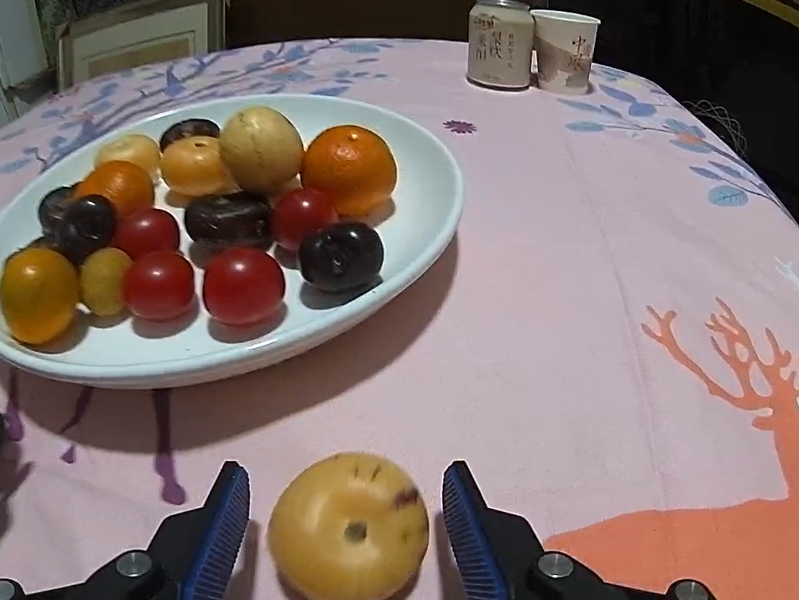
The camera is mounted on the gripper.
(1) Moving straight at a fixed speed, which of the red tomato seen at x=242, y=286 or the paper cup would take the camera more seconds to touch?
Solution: the paper cup
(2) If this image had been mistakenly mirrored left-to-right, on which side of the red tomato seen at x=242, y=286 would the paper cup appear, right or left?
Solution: left
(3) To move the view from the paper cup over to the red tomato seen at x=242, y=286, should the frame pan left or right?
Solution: left
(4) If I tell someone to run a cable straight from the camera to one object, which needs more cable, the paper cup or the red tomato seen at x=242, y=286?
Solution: the paper cup
